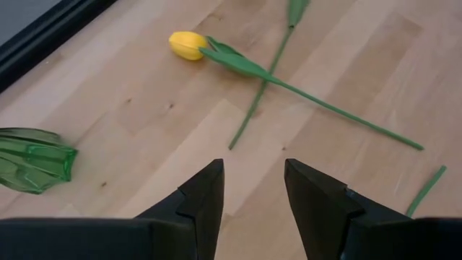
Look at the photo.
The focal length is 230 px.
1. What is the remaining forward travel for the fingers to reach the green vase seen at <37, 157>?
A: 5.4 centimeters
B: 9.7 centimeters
B
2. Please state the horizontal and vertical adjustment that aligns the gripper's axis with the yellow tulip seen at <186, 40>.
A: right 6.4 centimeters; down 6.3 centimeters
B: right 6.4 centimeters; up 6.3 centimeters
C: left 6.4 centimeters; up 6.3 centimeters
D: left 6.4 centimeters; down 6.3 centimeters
C
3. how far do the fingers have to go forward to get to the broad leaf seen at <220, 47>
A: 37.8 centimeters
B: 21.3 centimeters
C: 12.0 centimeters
B
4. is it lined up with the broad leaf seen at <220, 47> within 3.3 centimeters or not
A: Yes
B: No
B
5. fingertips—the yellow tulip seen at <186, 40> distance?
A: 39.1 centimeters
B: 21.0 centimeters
B
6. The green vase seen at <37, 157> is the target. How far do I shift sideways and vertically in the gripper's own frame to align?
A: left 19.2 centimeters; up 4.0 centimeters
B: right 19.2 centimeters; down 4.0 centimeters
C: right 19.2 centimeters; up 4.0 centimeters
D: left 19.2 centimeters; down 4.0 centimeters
D
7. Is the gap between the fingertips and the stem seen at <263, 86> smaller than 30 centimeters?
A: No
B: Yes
B
